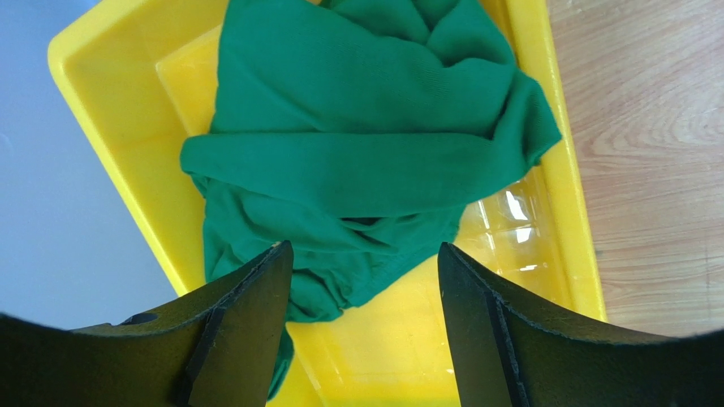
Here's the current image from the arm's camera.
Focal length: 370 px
> Is the yellow tray at pixel (111, 109) within 40 cm of the gripper fingertips along a straight line?
[A] No [B] Yes
B
> Is the yellow tray at pixel (111, 109) positioned on the right or on the left of the green t-shirt at pixel (366, 128), as seen in the image?
[A] left [B] right
A
